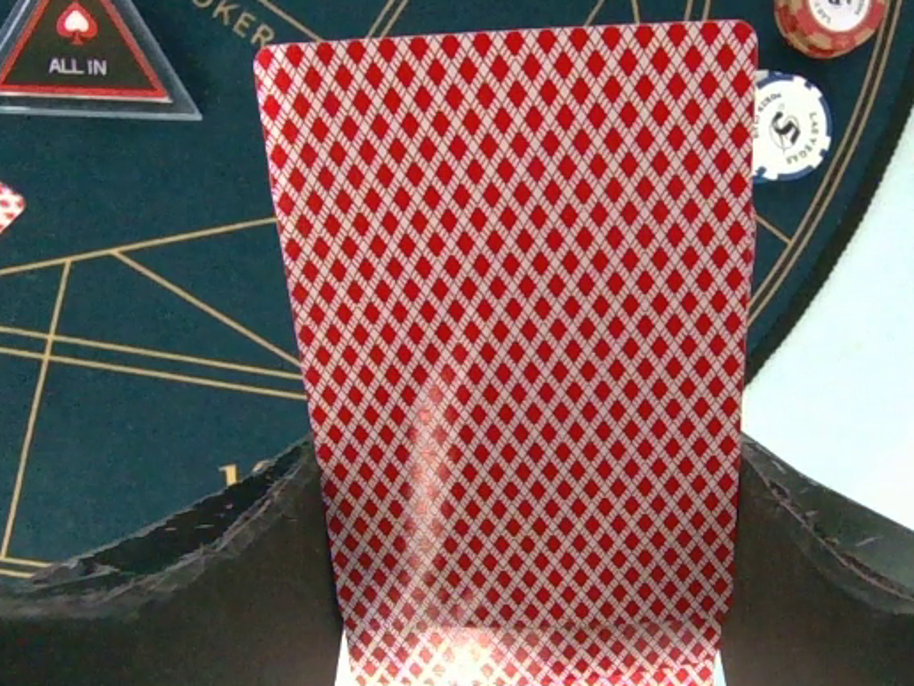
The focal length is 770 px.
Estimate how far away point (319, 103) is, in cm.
9.6
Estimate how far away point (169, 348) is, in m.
0.273
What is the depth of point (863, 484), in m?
0.336
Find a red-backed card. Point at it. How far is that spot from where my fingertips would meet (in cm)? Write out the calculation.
Where the fingertips would meet: at (528, 433), depth ~ 14.9 cm
Red-backed card: at (512, 167), depth ~ 9.7 cm
Forward = object depth - fingertip depth = 9.7 - 14.9 = -5.2 cm
Right of the fingertips ~ -0.2 cm
Down from the fingertips ~ -4.0 cm
Straight-line distance = sqrt(forward**2 + right**2 + down**2) = sqrt((-5.2)**2 + (-0.2)**2 + (-4.0)**2) = 6.6 cm
